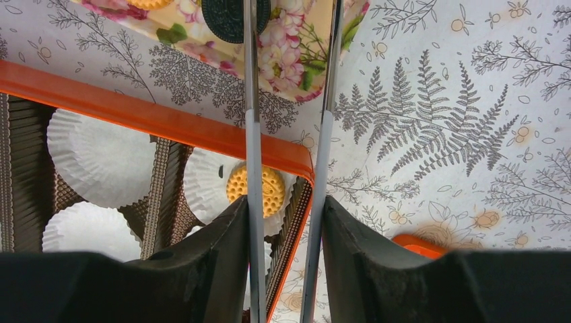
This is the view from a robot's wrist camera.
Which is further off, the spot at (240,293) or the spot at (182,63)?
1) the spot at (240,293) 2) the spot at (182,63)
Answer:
2
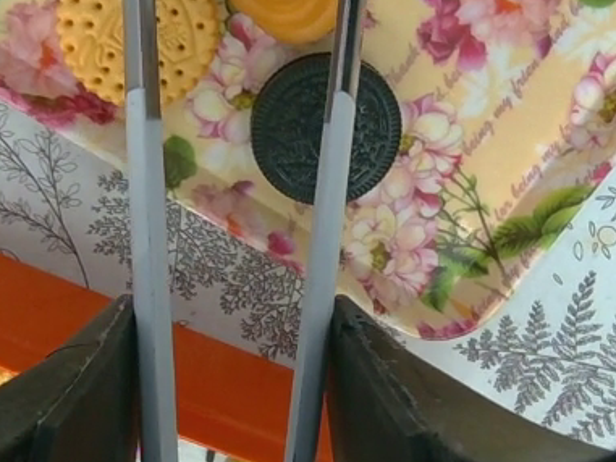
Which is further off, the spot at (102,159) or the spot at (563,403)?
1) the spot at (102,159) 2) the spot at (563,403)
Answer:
2
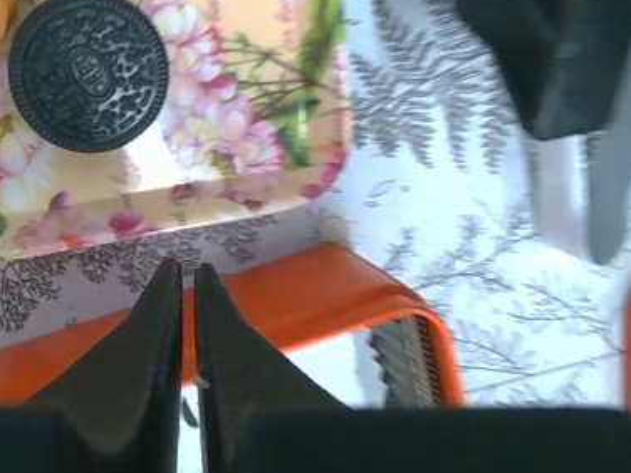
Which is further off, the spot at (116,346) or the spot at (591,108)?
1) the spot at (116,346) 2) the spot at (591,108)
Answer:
2
